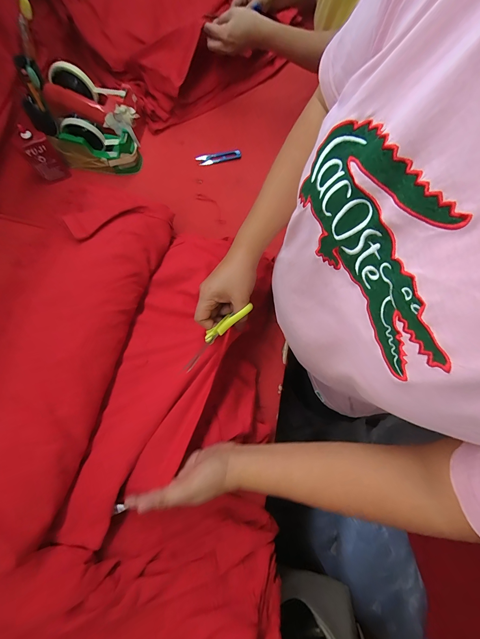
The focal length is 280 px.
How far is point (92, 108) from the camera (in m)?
0.56
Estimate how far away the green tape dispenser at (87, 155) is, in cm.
59.6
